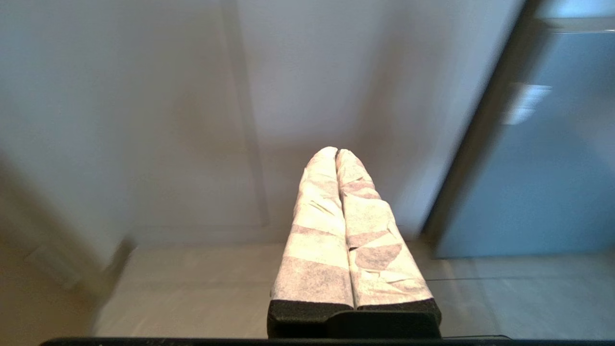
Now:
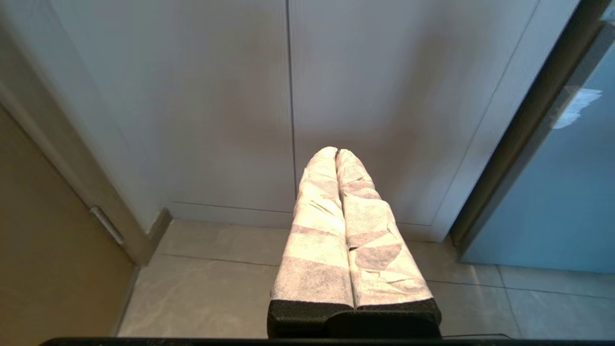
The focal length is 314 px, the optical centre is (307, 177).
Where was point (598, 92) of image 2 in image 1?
[549, 88]
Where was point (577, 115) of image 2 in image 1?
[532, 111]
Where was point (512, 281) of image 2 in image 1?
[484, 271]
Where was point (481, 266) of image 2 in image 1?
[454, 260]
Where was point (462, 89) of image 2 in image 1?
[422, 91]
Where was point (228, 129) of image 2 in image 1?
[186, 147]
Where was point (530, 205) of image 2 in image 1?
[495, 199]
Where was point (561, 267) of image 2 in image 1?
[527, 252]
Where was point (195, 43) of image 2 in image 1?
[139, 60]
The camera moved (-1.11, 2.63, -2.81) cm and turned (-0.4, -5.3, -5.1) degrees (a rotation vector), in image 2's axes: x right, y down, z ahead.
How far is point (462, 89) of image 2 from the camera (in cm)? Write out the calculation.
In image 1: (422, 91)
Lens distortion: small
Without the rotation = (422, 91) rotated by (0.4, 5.3, 5.1) degrees = (464, 97)
Parallax in y = 97 - 89 = 8 px, too small to triangulate
Estimated depth ≈ 69.0 cm
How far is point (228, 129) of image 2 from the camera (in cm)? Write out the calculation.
In image 1: (186, 147)
Lens distortion: small
Without the rotation = (186, 147) rotated by (0.4, 5.3, 5.1) degrees = (221, 137)
Parallax in y = 137 - 129 = 8 px, too small to triangulate
Estimated depth ≈ 83.7 cm
